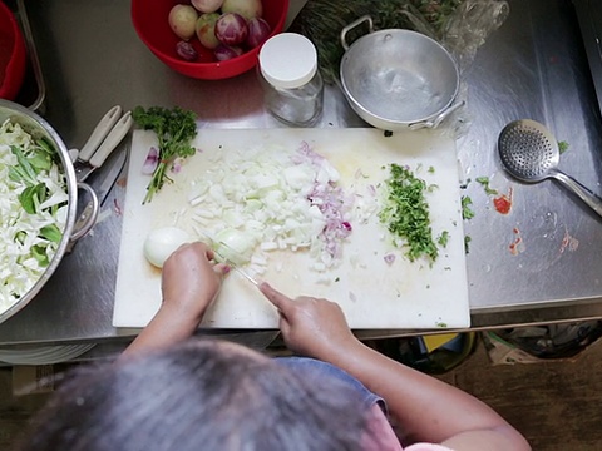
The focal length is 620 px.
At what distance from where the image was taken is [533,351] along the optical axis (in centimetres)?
156

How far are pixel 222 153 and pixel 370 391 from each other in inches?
18.9

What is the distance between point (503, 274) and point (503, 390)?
2.62 feet

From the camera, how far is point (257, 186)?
3.44 ft

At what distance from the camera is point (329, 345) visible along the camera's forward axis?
3.13 ft

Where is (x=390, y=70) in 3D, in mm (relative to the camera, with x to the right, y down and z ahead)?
(162, -280, 1125)

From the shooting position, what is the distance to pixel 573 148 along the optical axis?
114 cm

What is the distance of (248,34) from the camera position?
3.52ft

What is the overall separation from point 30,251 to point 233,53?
18.6 inches

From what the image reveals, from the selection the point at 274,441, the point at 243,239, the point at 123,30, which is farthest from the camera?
the point at 123,30

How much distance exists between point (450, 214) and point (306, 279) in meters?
0.27

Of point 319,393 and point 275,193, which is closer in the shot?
point 319,393

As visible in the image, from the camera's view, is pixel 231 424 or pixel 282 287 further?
pixel 282 287

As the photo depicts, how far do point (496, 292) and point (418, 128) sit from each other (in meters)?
0.31

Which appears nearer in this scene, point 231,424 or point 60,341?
point 231,424

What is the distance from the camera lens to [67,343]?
3.51ft

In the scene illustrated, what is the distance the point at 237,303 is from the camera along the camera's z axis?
102 centimetres

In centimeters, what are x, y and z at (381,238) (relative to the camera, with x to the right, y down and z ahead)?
(14, 2, 105)

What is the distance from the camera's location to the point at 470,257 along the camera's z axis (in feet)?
3.53

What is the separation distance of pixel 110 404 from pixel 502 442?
0.59m

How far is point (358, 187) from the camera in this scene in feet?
3.55

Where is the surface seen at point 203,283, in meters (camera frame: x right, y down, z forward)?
(-0.15, 0.09, 0.97)

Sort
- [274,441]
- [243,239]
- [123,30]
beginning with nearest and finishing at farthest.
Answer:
[274,441] → [243,239] → [123,30]
